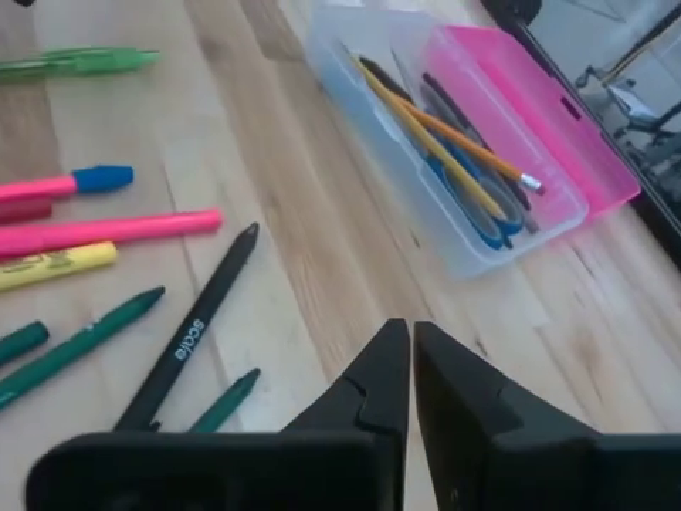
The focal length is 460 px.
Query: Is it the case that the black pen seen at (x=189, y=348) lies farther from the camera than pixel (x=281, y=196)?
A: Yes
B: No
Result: B
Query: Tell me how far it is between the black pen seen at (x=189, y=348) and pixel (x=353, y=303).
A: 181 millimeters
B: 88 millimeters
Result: B
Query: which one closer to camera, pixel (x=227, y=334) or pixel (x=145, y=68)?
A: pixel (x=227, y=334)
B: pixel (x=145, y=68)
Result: A
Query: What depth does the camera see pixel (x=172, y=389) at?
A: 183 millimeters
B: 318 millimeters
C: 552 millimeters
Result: A
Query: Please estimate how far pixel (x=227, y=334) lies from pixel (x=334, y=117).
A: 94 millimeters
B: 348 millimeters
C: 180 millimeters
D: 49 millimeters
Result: C
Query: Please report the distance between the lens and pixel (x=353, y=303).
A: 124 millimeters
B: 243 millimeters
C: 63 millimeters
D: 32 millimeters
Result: B
